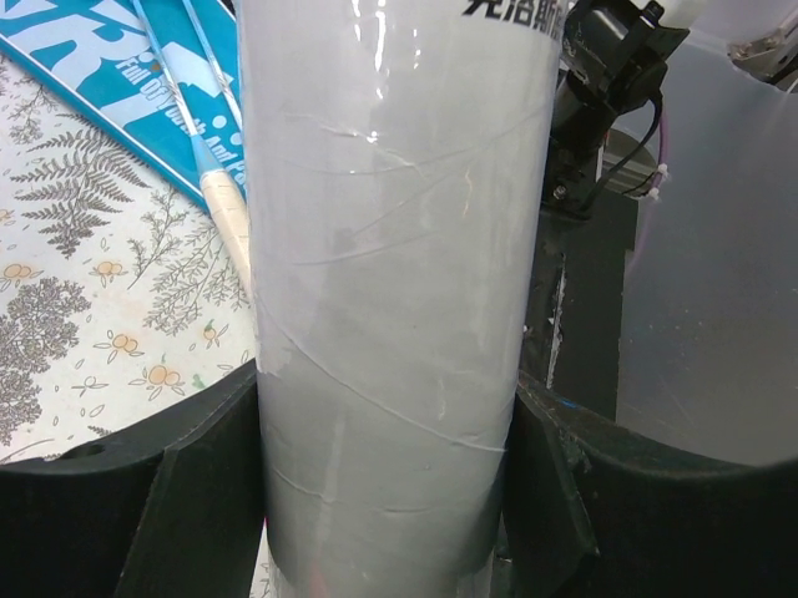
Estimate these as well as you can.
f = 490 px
Operator: how far ahead along the gripper direction is the floral cloth @ x=126, y=317
a: 38.0cm
b: 21.9cm
c: 12.7cm
Robot: c: 12.7cm
Operator: Measure how far the white tube @ x=397, y=115 is from the gripper's fingertips.
a: 5.8cm
b: 8.9cm
Robot: b: 8.9cm
Operator: How far across, left or right, is the floral cloth @ x=126, y=317 from the jaws?
a: left 18.3cm
b: right 18.3cm
Robot: a: left 18.3cm
